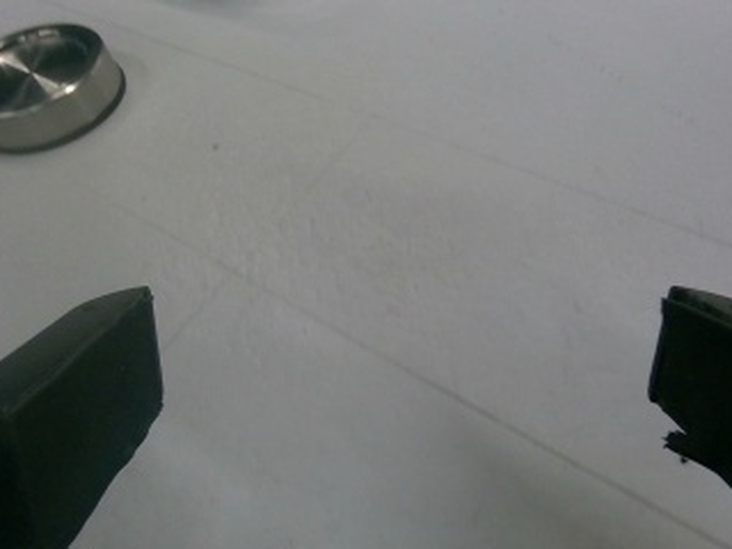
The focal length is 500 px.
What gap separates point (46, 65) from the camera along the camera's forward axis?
0.227m

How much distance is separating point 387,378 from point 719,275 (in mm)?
113

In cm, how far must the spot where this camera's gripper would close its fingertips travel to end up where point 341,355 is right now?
4.8

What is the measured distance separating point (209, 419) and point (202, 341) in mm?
27

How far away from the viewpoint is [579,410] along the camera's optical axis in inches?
5.57

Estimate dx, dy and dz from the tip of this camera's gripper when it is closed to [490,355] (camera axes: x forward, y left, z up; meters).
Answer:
(0.040, -0.031, -0.016)

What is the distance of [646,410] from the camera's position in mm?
140

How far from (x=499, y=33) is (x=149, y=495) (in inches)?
9.47

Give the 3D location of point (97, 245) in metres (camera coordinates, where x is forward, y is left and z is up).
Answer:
(0.187, 0.103, 0.011)

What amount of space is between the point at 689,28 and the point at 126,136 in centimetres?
26.2

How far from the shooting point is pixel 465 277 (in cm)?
16.7

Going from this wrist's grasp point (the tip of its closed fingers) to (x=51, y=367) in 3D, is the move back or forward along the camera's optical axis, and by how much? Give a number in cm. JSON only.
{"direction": "back", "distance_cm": 5.1}

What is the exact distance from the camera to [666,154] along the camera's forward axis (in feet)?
0.628

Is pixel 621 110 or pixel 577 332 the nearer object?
pixel 577 332

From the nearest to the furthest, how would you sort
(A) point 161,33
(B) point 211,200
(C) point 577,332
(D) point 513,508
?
(D) point 513,508
(C) point 577,332
(B) point 211,200
(A) point 161,33

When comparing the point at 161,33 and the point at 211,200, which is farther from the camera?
the point at 161,33

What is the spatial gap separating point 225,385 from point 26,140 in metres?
0.151

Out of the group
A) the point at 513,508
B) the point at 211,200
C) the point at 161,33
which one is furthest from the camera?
the point at 161,33

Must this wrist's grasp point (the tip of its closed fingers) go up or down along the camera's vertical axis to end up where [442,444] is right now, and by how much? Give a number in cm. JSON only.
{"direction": "down", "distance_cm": 3.9}

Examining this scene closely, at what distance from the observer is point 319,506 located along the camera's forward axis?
132 mm

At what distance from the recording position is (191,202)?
7.70 inches

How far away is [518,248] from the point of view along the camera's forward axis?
172 mm

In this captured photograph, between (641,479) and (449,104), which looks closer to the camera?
(641,479)

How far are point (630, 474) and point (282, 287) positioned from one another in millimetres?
117

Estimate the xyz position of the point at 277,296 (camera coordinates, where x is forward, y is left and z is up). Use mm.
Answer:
(169, 30, -7)

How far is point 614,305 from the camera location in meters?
0.159

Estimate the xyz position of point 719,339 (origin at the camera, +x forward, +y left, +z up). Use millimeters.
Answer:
(76, -53, -10)
